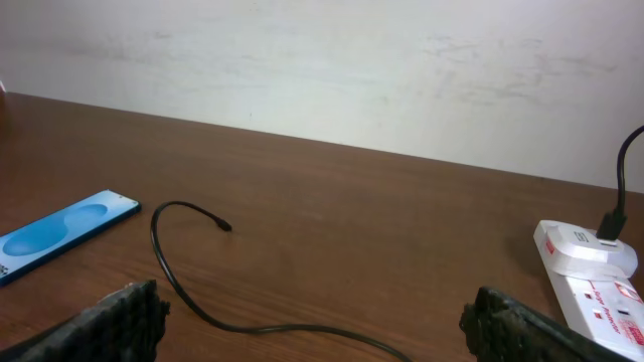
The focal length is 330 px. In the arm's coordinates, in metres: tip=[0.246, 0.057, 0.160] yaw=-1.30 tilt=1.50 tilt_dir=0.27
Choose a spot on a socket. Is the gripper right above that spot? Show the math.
Socket: at (593, 277)
Spot straight below the gripper: below the image
Error right in the image: about 0.265 m
Error up in the image: about 0.161 m
Image right, in the arm's axes = (cos(yaw), sin(yaw)) = (cos(-1.30), sin(-1.30)) = (0.267, -0.964)
Image up, in the arm's axes = (-sin(yaw), cos(yaw)) = (0.964, 0.267)
Move = error right * image right + error up * image up = 0.265 * (0.267, -0.964) + 0.161 * (0.964, 0.267) = (0.226, -0.212) m
Goal = tip + move = (0.246, 0.057) + (0.226, -0.212) = (0.472, -0.155) m
Distance to move = sqrt(0.226^2 + (-0.212)^2) = 0.310 m
Lined up (within 0.02 m)? 0.310 >= 0.02, so no
